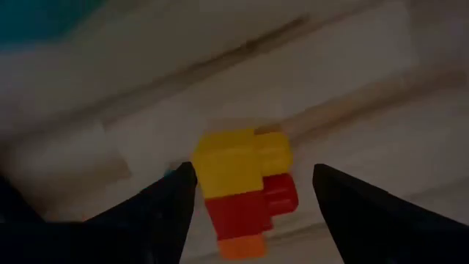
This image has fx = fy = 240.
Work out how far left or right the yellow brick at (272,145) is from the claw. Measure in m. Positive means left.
-0.010
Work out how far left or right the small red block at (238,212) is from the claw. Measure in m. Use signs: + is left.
0.009
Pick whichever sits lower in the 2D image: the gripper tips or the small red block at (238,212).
the small red block at (238,212)
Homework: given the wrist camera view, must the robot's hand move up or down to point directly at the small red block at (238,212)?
down
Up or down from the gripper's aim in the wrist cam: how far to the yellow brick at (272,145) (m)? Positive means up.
0.004
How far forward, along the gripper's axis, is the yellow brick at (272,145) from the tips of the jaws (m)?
0.026
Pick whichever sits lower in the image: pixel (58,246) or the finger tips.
pixel (58,246)
